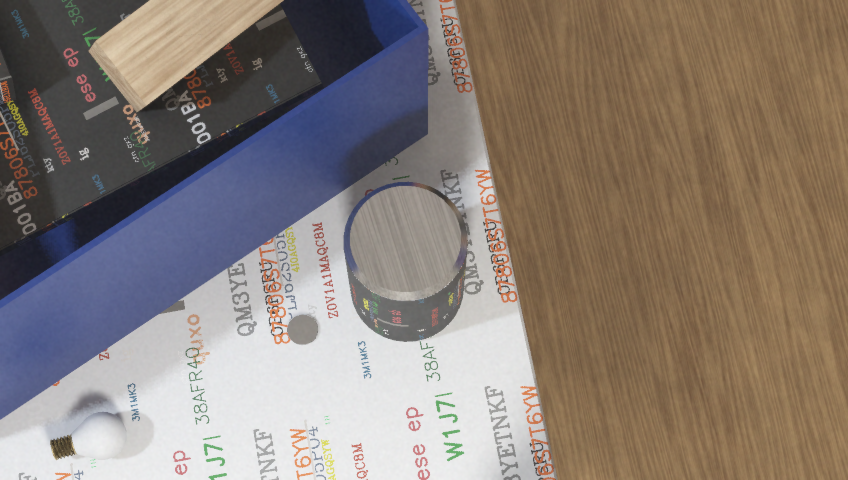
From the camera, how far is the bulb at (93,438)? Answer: 1019 mm
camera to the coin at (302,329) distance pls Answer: 1068 mm
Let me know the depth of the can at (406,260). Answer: 970 mm
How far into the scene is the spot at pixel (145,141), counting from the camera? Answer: 996 mm
